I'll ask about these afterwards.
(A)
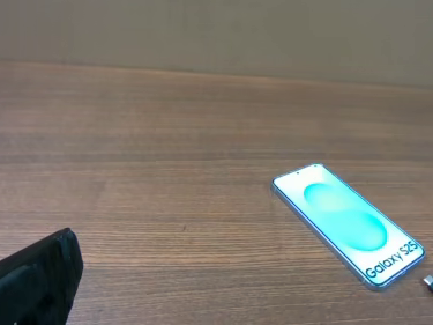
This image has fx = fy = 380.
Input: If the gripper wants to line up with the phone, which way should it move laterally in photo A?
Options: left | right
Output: right
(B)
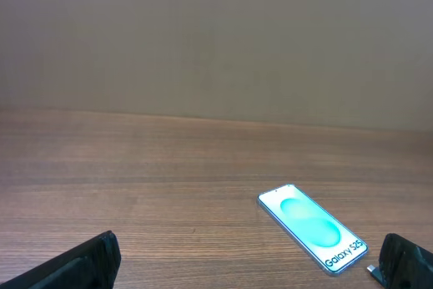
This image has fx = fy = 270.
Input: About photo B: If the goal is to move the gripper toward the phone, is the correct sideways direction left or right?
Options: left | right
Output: right
